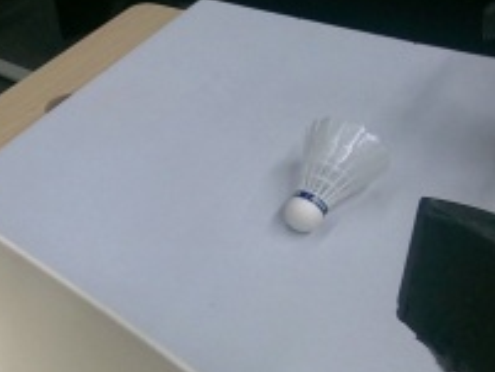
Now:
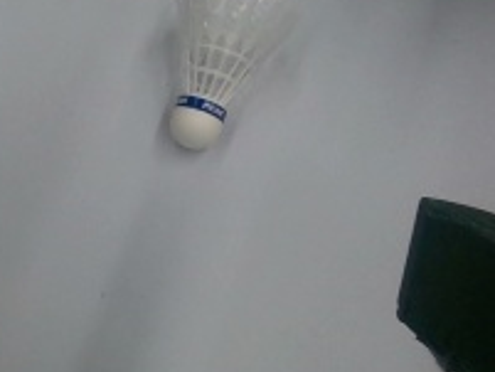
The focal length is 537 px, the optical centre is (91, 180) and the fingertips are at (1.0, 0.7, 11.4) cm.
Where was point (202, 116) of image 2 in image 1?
[310, 206]
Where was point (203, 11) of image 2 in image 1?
[322, 139]
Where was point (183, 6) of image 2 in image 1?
[308, 138]
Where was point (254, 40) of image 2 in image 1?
[356, 164]
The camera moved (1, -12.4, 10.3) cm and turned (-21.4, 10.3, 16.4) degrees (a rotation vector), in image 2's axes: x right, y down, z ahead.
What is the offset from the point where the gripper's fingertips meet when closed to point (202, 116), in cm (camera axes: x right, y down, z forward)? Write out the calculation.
In image 1: (310, 206)
Lens distortion: small
With the camera's turn undone = (310, 206) rotated by (21.4, -10.3, -16.4) degrees = (185, -47)
Disparity in y = -47 - 116 = -163 px
Pixels from centre = -47 - 180 = -227 px
Depth = (focal length × move down - pixels from centre × move ahead) / disparity = (537 × (-12.4) - (-227) × 10.3) / (-163) = (-6658.8 - (-2338.1)) / (-163) = -4320.7 / (-163) = 26.5 cm
Right of the camera = (x - centre x) × depth / focal length = (202 - 91) × 26.5 / 537 = 5.5 cm
Down from the camera = (y - centre y) × depth / focal length = (116 - 180) × 26.5 / 537 = -3.2 cm
From the fingertips = (right, down, depth) - fingertips = (5.5, -3.2, 26.5) - (1.0, 0.7, 11.4) = (4.5, -3.9, 15.1) cm
Would the fingertips close on that exact spot? no
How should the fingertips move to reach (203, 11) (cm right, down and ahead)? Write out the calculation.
In image 1: (322, 139)
Lens distortion: small
With the camera's turn undone = (322, 139) rotated by (21.4, -10.3, -16.4) degrees = (184, -125)
Disparity in y = -125 - 11 = -136 px
Pixels from centre = -125 - 180 = -305 px
Depth = (focal length × move down - pixels from centre × move ahead) / disparity = (537 × (-12.4) - (-305) × 10.3) / (-136) = (-6658.8 - (-3141.5)) / (-136) = -3517.3 / (-136) = 25.9 cm
Right of the camera = (x - centre x) × depth / focal length = (203 - 91) × 25.9 / 537 = 5.4 cm
Down from the camera = (y - centre y) × depth / focal length = (11 - 180) × 25.9 / 537 = -8.2 cm
From the fingertips = (right, down, depth) - fingertips = (5.4, -8.2, 25.9) - (1.0, 0.7, 11.4) = (4.4, -8.9, 14.5) cm
Would the fingertips close on that exact spot? no
